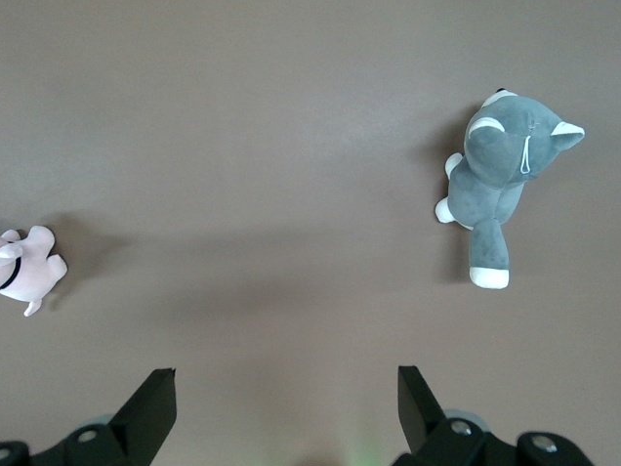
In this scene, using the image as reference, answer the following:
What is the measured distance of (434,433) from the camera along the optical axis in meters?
0.10

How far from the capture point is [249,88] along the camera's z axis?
0.60 metres

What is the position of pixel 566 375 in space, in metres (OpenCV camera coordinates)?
(0.459, 0.255, 0.666)

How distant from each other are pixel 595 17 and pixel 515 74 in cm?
13.9

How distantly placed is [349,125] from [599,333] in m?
0.57

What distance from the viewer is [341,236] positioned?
63.3cm

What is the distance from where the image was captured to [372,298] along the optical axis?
65.0 centimetres

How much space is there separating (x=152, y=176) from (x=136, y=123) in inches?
3.44

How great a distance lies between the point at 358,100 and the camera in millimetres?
598

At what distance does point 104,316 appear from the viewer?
0.66 m

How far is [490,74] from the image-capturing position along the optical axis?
58.7 centimetres

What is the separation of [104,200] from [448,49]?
60.7 centimetres

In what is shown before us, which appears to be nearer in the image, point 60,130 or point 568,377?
point 60,130

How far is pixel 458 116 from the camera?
598 millimetres

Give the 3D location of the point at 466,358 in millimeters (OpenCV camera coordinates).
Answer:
(276, 222, 664)

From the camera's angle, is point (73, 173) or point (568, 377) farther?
point (568, 377)

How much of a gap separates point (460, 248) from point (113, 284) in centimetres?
59.8

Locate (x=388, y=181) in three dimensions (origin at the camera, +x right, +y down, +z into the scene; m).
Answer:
(0.127, -0.085, 0.617)

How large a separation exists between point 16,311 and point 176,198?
0.36 meters

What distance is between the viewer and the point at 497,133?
17.95 inches
